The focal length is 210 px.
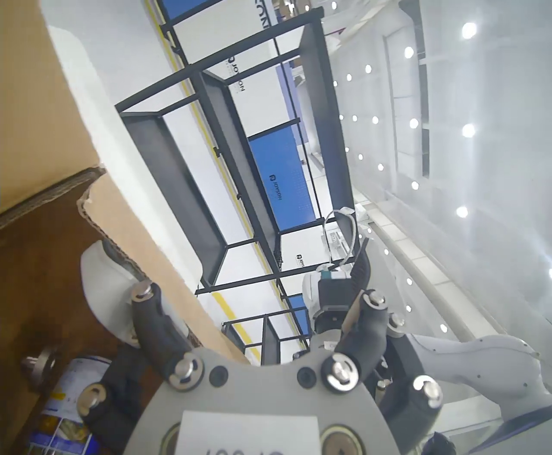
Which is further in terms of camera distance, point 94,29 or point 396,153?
point 396,153

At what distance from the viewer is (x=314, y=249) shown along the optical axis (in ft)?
11.31

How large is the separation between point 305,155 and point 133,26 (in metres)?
2.17

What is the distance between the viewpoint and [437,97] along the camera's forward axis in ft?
11.71

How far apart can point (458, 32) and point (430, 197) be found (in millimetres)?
2979

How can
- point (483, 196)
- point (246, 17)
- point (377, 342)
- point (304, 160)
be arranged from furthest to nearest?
point (483, 196)
point (304, 160)
point (246, 17)
point (377, 342)

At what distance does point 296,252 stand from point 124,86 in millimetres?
2953

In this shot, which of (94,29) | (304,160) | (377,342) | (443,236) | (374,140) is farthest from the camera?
(374,140)

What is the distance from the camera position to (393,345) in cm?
7.7

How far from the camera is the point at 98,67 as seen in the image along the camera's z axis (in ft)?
3.94

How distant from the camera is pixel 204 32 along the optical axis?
6.850ft

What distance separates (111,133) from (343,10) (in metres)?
5.60

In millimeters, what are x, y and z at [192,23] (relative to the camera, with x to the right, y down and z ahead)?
(-753, -2208, 2049)

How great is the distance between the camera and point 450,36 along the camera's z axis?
9.697ft

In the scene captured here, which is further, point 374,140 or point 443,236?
point 374,140

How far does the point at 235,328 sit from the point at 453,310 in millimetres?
4702

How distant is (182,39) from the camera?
2125 mm

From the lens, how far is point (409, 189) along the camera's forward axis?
4.87 metres

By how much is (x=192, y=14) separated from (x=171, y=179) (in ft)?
7.68

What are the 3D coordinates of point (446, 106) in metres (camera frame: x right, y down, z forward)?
(3.321, -2.271, 3.501)

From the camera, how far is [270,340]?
156.7 centimetres

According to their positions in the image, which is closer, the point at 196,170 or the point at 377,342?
the point at 377,342

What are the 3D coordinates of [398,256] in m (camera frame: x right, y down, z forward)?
(3.345, 0.628, 5.029)
